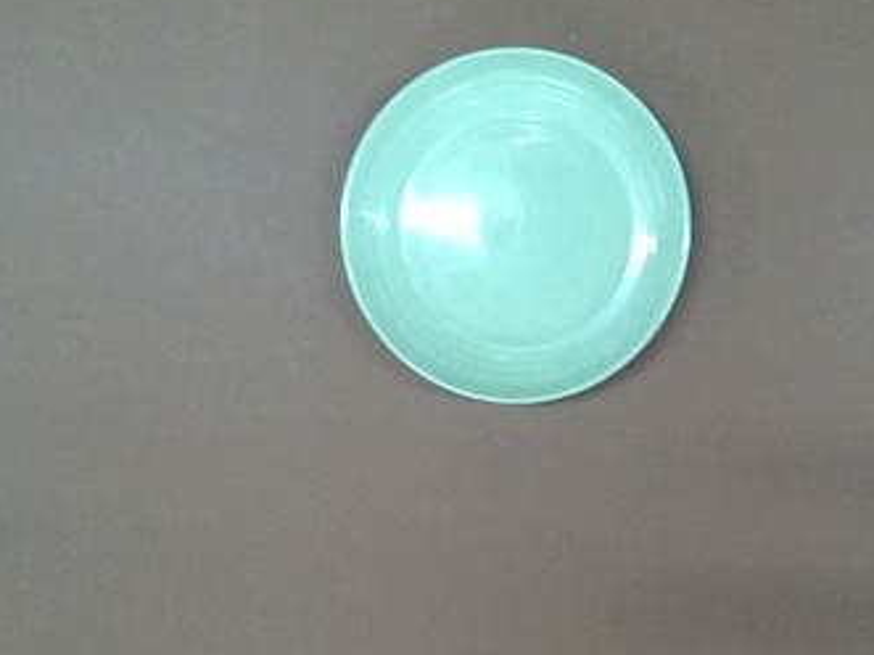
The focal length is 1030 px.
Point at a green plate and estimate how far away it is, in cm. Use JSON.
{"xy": [516, 196], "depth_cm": 60.3}
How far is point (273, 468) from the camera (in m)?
0.634
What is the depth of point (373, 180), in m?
0.589
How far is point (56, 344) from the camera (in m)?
0.624
